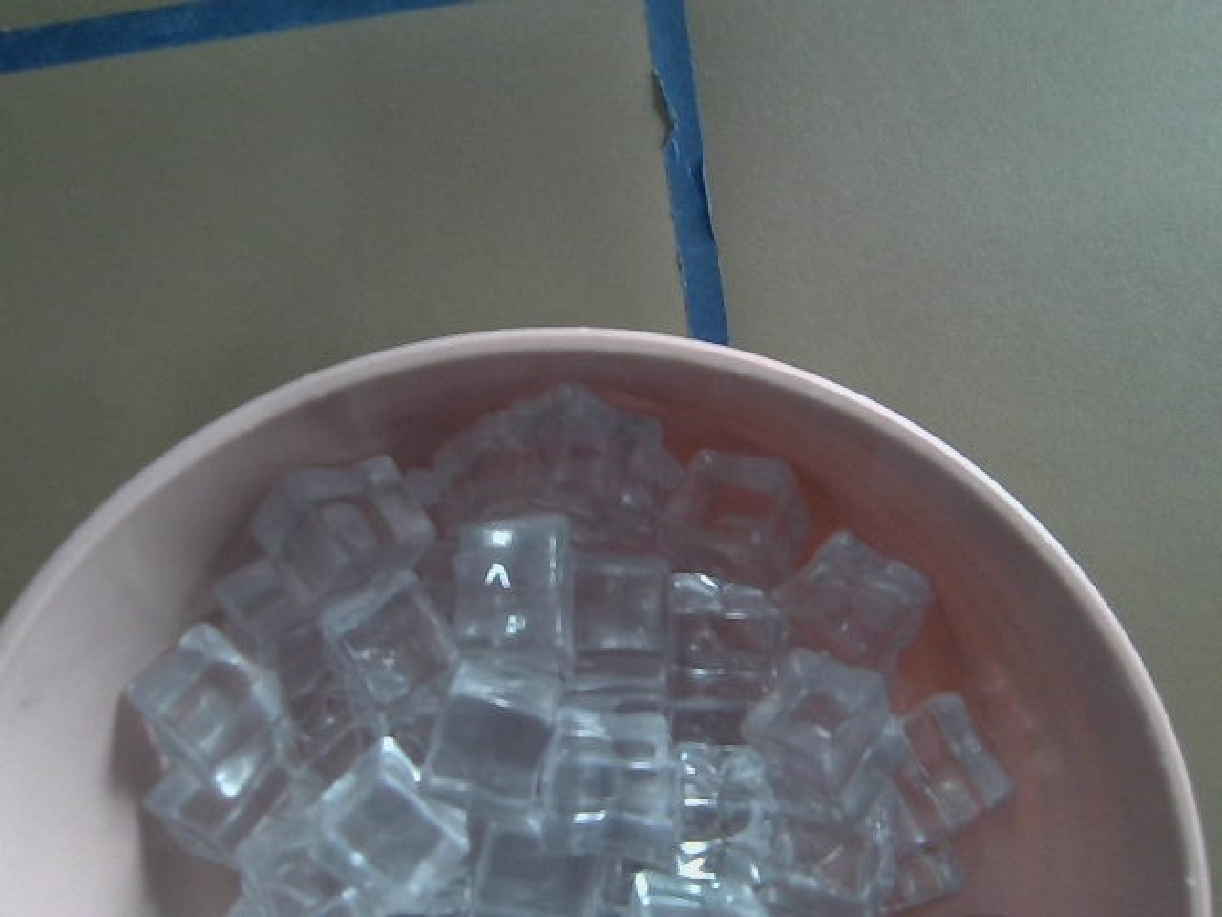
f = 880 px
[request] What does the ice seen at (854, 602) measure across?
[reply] Around 27 mm across.
